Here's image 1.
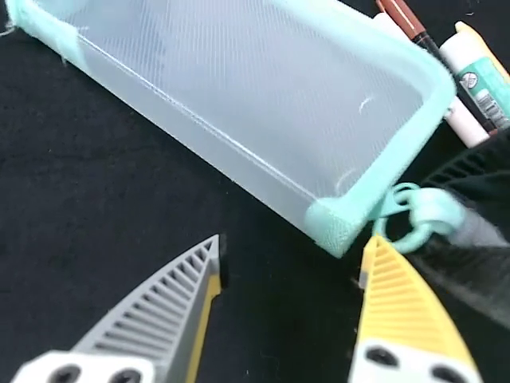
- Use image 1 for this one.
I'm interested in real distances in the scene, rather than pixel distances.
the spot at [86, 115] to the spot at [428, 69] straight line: 187 millimetres
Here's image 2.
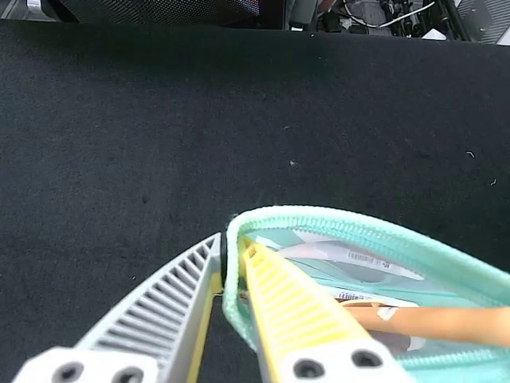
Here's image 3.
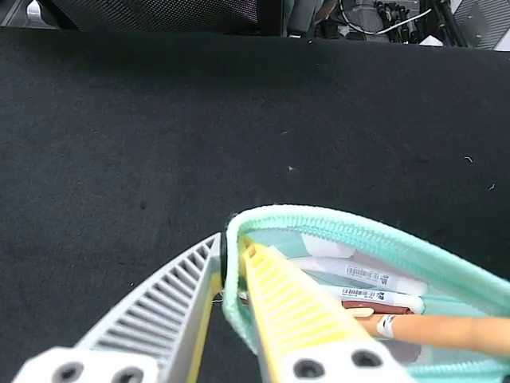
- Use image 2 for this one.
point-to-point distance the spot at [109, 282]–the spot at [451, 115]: 312 millimetres
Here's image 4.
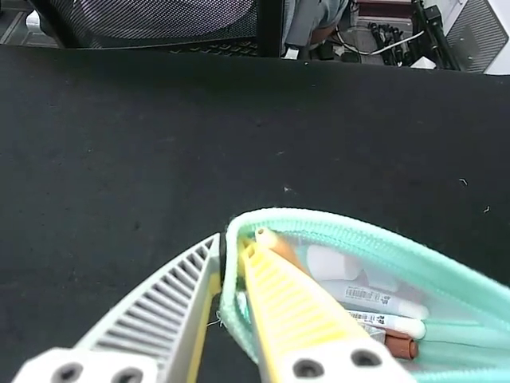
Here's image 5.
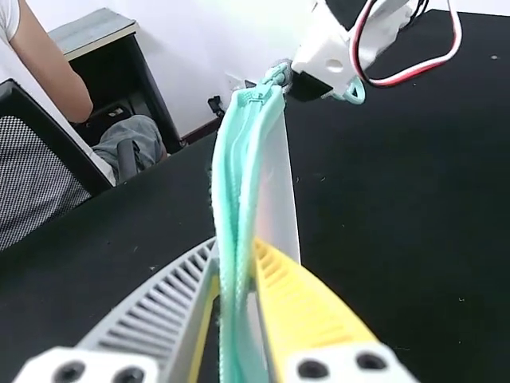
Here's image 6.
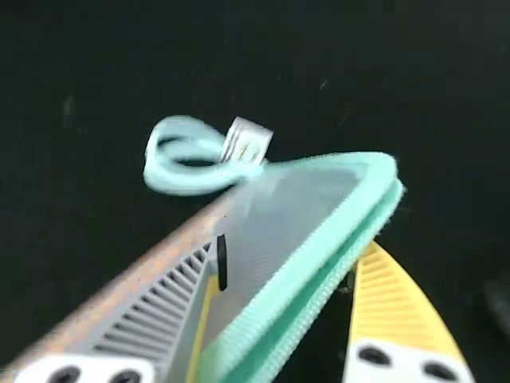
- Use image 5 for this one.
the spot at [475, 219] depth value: 329 millimetres
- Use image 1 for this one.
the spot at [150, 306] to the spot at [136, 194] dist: 99 millimetres
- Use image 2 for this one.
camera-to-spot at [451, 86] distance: 321 millimetres
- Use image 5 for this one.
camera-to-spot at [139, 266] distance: 395 millimetres
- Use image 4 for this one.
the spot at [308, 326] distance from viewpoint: 89 millimetres
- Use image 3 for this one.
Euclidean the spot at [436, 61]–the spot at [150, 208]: 284 millimetres
